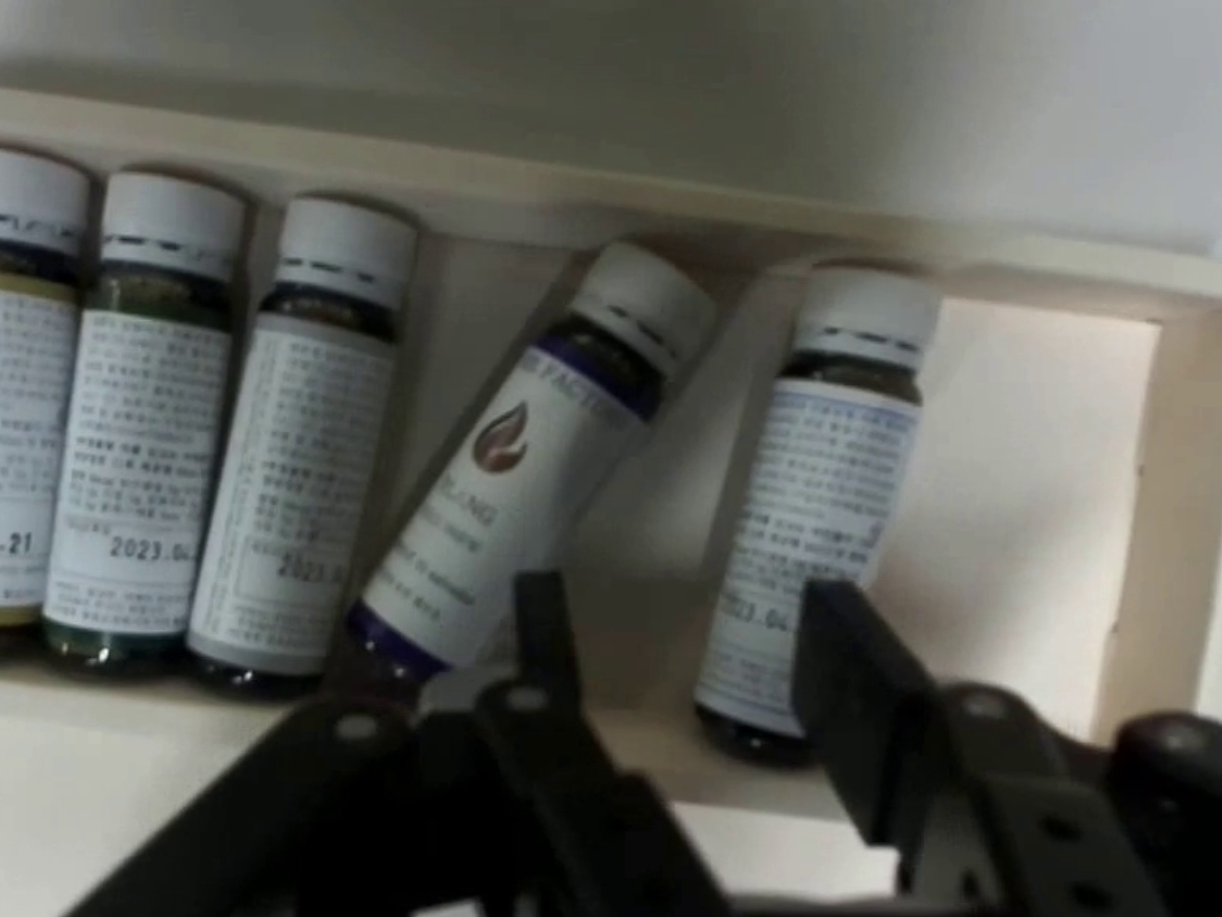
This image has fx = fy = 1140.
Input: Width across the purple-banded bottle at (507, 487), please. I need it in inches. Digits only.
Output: 0.9
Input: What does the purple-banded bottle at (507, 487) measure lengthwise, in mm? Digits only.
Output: 78
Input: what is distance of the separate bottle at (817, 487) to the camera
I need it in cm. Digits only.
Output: 17.7
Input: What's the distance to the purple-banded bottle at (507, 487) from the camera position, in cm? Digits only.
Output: 17.8
